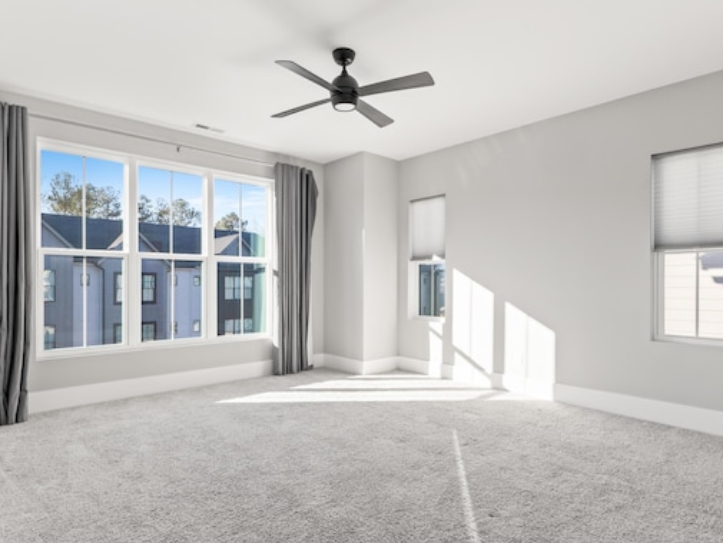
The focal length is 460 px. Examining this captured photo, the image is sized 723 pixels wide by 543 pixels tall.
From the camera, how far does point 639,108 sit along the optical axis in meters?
4.04

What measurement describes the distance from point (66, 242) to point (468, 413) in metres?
4.08

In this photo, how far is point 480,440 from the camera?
133 inches

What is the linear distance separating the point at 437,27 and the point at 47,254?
3.87 meters

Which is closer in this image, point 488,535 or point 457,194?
point 488,535

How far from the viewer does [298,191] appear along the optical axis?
595cm

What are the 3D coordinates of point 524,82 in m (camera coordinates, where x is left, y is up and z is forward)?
(-1.35, 1.56, 3.83)

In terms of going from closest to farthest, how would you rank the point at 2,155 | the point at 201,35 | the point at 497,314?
the point at 201,35 → the point at 2,155 → the point at 497,314

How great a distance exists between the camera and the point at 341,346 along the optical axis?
612cm

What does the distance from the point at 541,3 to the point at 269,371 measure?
464 cm

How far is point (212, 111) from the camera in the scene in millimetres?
4475

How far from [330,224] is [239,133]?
5.73 feet

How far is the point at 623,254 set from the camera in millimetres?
4104

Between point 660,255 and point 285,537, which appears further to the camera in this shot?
point 660,255

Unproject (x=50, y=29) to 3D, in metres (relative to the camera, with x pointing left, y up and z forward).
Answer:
(2.06, 1.60, 3.03)

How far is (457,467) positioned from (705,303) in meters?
2.55

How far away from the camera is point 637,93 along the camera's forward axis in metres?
4.04

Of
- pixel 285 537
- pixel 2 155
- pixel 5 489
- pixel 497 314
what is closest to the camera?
pixel 285 537

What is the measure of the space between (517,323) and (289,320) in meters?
2.73

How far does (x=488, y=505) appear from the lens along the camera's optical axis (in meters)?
2.39

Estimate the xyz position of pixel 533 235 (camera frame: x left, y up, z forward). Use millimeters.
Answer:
(-1779, 369, 4776)

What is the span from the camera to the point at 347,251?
19.9 feet

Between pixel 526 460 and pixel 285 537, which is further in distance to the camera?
pixel 526 460
